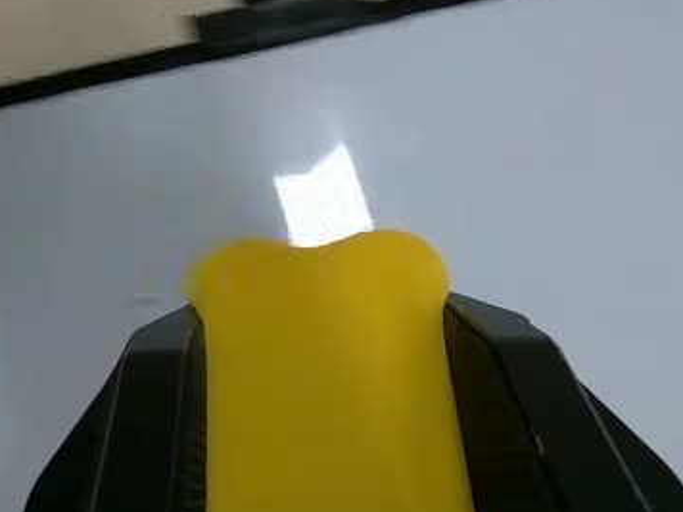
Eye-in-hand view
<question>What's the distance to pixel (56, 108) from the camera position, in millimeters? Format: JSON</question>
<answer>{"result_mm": 114}</answer>
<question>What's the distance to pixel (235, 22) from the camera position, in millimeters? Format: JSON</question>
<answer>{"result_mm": 119}</answer>
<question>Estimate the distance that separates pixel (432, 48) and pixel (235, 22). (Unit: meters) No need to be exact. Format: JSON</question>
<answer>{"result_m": 0.03}</answer>
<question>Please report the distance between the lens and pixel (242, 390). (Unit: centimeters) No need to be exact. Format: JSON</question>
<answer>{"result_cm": 9}</answer>
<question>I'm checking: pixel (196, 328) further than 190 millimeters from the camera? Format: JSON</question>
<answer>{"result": false}</answer>
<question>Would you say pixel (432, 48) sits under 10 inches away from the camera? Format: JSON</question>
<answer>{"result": true}</answer>
